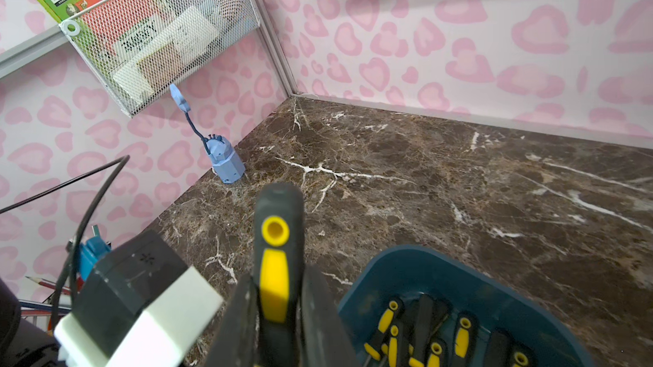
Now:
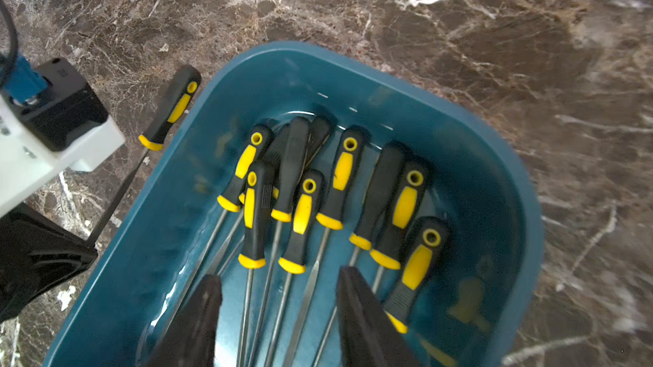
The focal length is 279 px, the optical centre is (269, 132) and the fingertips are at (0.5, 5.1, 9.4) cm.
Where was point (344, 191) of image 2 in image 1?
[465, 358]
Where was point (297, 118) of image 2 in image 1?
[425, 295]
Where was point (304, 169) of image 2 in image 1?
[431, 334]
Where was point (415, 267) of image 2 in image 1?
out of view
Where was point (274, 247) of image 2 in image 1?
out of view
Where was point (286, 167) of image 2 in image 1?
[419, 329]
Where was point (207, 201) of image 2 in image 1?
[356, 345]
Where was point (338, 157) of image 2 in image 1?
[457, 331]
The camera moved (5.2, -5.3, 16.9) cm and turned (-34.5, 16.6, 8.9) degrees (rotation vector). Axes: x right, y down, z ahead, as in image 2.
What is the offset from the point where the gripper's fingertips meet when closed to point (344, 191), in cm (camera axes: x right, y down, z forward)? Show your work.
Same point in image 1: (465, 358)
Lens distortion: small, but non-square pixels can throw off triangulation
Depth by eye ≈ 17.5 cm
Right of the camera ≈ 4.7 cm
Down from the camera ≈ 3.5 cm
Offset = (right, down, depth) - fingertips = (4.7, 3.5, 17.5) - (0.5, 5.1, 9.4) = (4.2, -1.6, 8.1) cm
Would closing now pinch that exact spot? no
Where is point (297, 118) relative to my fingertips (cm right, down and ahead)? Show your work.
Same point in image 1: (425, 295)
Lens distortion: small
Without the rotation = (425, 295) rotated by (34.5, -16.6, -8.9) degrees = (325, 90)
Shift in x = 325 - 297 = 28 px
Pixels from centre = 325 - 269 = 56 px
Depth = (focal length * move right - pixels from centre * move ahead) / shift = (279 * 5.2 - 56 * 16.9) / 28 = (1450.8 - 946.4) / 28 = 504.4 / 28 = 18.0 cm
Right of the camera = (x - centre x) * depth / focal length = (297 - 269) * 18.0 / 279 = 1.8 cm
Down from the camera = (y - centre y) * depth / focal length = (118 - 132) * 18.0 / 279 = -0.9 cm
Offset = (right, down, depth) - fingertips = (1.8, -0.9, 18.0) - (0.5, 5.1, 9.4) = (1.3, -6.0, 8.6) cm
Would closing now pinch that exact spot? no
